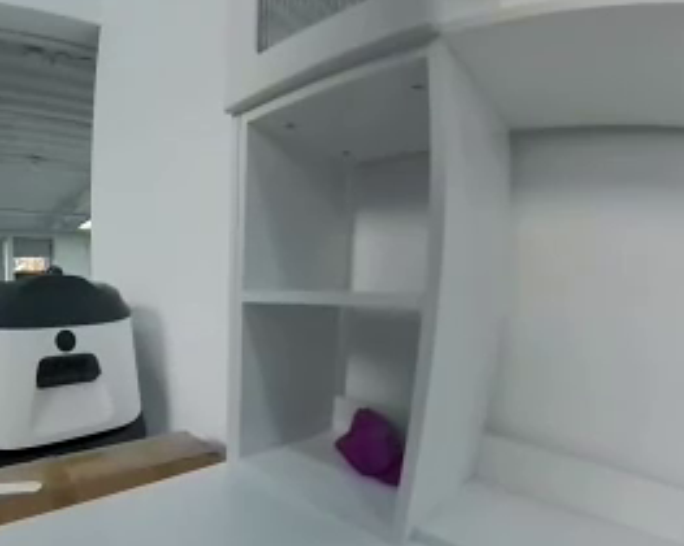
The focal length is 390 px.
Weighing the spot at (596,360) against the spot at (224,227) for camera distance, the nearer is the spot at (596,360).
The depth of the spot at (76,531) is 28.1 centimetres.
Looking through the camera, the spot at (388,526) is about 37.7 centimetres away.
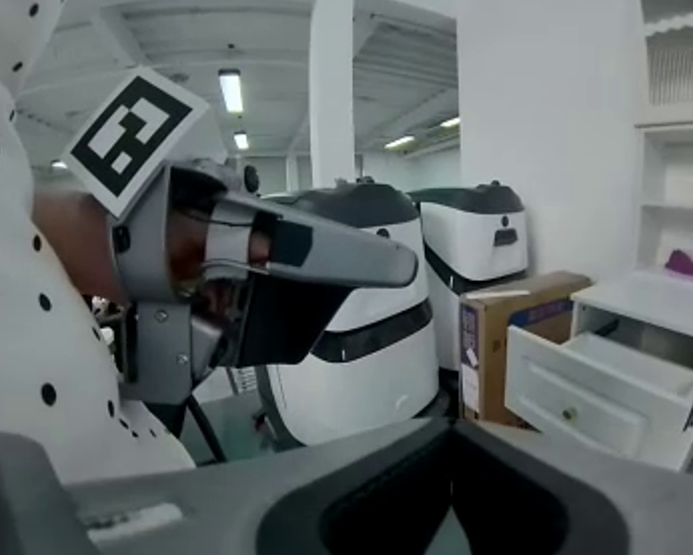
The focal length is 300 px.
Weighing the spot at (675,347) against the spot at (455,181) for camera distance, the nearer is the spot at (675,347).
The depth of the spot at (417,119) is 452.4 centimetres.
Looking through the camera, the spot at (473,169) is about 181.8 centimetres away.
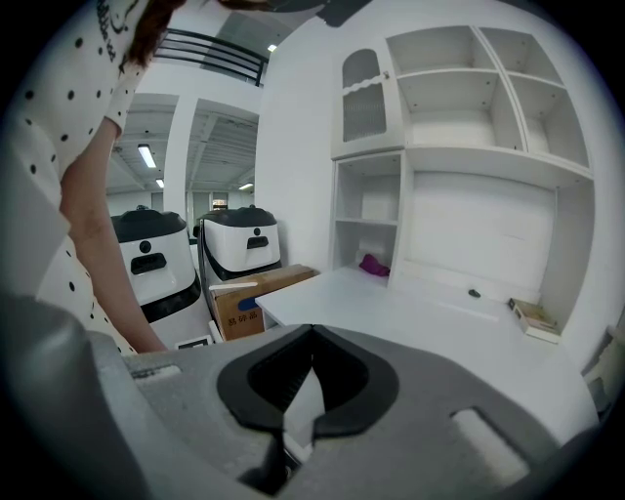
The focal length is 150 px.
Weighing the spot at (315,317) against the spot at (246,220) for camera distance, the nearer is the spot at (315,317).
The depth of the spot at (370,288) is 52.2 centimetres.
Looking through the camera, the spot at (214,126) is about 177.3 centimetres away.
